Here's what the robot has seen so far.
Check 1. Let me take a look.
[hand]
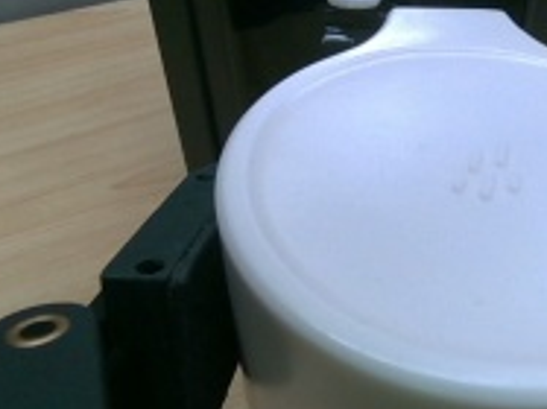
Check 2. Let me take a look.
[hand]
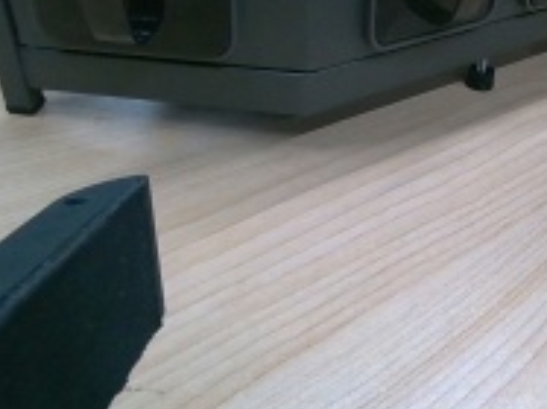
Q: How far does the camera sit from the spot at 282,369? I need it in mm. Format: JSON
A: {"result_mm": 201}
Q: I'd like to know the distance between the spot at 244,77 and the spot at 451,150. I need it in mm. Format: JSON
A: {"result_mm": 106}
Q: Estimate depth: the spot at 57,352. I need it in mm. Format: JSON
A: {"result_mm": 78}
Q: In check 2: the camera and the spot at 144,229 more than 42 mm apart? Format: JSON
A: {"result": true}
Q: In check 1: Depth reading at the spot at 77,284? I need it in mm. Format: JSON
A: {"result_mm": 254}
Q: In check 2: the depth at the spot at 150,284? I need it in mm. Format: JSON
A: {"result_mm": 100}
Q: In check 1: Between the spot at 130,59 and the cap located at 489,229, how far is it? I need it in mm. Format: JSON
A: {"result_mm": 352}
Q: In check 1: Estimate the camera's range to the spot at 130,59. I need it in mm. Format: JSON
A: {"result_mm": 391}
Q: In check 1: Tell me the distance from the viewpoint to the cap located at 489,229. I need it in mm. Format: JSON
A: {"result_mm": 67}
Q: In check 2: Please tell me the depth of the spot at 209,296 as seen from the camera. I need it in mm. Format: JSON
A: {"result_mm": 226}
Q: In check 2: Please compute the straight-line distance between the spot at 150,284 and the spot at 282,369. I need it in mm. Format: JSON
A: {"result_mm": 110}
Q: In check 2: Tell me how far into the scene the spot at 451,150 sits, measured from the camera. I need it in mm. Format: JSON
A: {"result_mm": 302}
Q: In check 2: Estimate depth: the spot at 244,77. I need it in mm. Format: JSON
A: {"result_mm": 284}
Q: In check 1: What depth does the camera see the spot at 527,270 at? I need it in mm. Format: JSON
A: {"result_mm": 62}
